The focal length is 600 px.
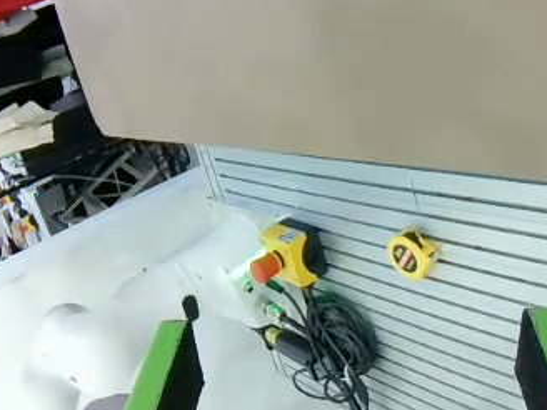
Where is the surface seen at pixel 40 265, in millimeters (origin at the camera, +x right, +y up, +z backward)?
(-761, -206, -1878)

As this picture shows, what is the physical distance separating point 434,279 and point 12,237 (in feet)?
10.989

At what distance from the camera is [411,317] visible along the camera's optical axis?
2.639ft

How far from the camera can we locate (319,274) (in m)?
0.911

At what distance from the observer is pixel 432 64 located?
39.5cm

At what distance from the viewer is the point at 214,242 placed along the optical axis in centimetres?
99.0

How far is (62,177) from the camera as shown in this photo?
135.07 inches

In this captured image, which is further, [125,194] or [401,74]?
[125,194]

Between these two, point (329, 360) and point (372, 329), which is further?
point (329, 360)

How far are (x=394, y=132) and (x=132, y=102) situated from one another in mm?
511

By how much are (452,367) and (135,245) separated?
57.44 inches

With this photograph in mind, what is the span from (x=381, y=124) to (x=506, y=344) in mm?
362

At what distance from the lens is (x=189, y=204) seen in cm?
216.8

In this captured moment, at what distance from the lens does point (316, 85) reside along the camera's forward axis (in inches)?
20.05

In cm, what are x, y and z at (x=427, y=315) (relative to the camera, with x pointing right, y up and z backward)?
(20.0, -14.8, -77.0)

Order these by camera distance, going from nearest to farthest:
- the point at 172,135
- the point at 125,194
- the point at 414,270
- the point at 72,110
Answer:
1. the point at 414,270
2. the point at 172,135
3. the point at 72,110
4. the point at 125,194

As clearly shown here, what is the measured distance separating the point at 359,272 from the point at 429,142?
1.444ft

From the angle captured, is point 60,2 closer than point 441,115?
No

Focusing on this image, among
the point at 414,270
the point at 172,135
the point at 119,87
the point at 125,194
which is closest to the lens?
the point at 414,270

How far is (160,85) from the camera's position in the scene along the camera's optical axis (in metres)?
0.759

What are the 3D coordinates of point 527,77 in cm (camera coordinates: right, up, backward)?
(15.4, 7.7, -34.0)

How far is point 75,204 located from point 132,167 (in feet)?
1.350

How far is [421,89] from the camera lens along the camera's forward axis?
0.415 metres
